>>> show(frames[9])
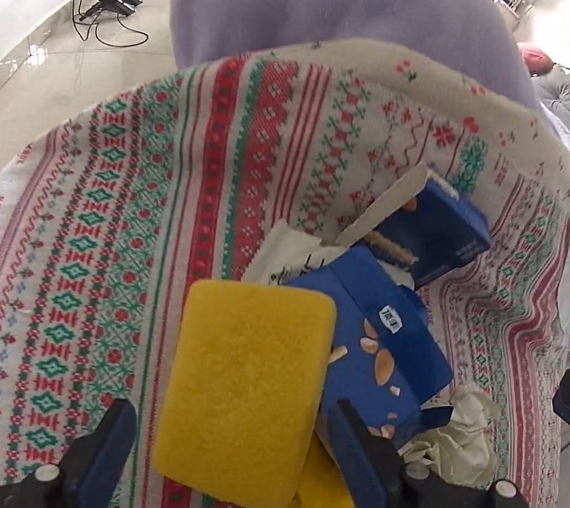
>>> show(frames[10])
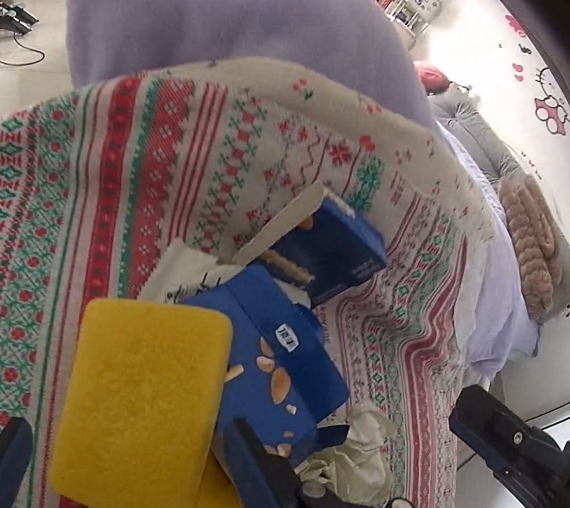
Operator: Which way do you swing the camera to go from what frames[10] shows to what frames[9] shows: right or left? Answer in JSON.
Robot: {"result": "left"}
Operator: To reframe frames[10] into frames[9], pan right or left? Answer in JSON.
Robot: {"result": "left"}
